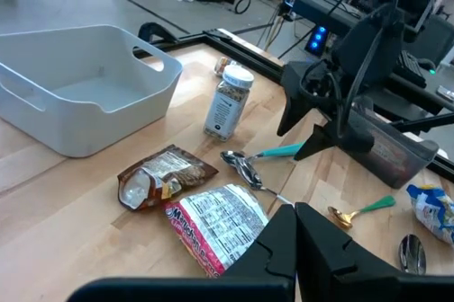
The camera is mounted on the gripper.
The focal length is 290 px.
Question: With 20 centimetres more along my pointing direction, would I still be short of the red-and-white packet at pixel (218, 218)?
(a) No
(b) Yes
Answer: a

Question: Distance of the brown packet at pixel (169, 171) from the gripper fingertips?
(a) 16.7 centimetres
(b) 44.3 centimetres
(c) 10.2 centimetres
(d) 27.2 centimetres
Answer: d

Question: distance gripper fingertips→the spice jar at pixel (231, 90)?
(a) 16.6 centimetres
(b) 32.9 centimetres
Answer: b

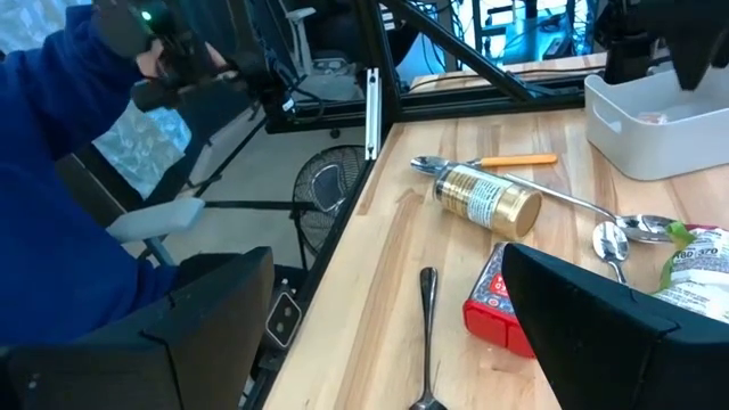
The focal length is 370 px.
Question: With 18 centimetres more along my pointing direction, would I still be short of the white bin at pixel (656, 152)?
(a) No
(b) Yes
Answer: b

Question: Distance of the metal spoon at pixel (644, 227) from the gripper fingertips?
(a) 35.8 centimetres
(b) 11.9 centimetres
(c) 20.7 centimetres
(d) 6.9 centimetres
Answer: a

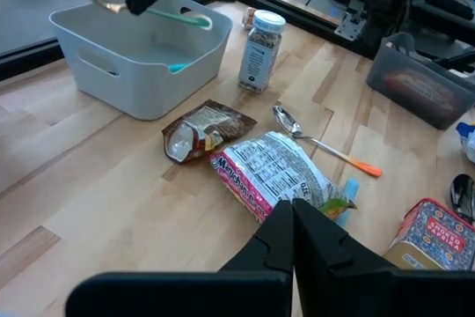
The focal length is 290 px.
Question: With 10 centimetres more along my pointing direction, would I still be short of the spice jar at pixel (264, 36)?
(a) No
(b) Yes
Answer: b

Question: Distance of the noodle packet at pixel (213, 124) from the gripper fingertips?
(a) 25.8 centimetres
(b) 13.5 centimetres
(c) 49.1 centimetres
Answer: a

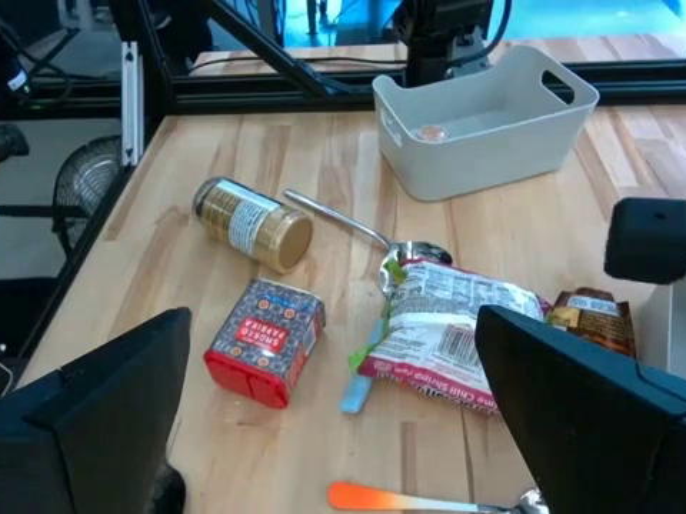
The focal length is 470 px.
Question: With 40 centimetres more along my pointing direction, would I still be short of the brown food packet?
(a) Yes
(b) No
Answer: b

